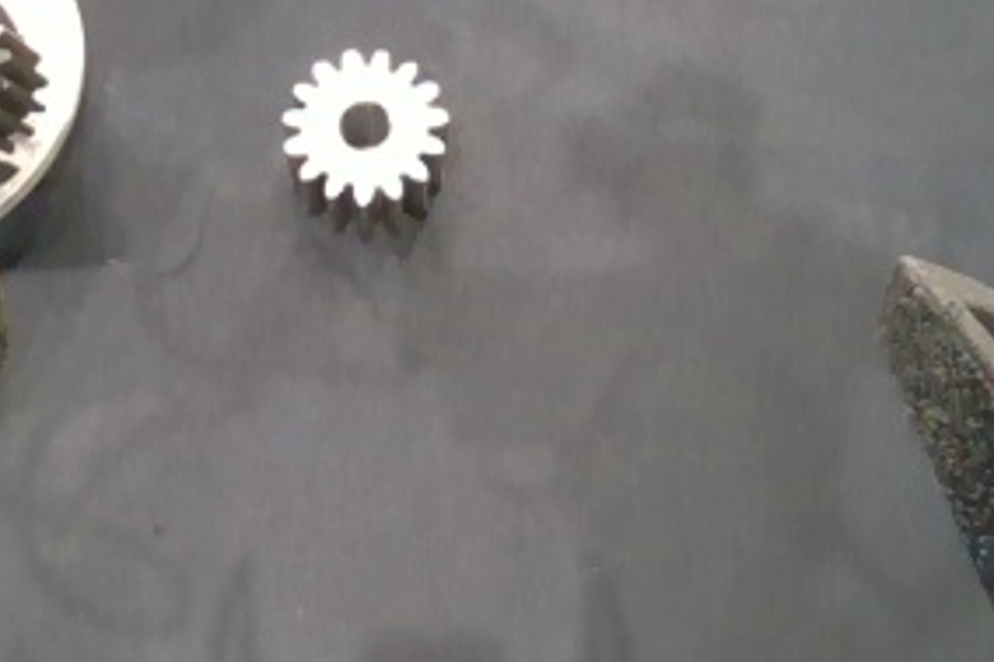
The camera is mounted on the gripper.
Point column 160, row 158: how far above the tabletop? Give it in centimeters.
About 0.0 centimetres
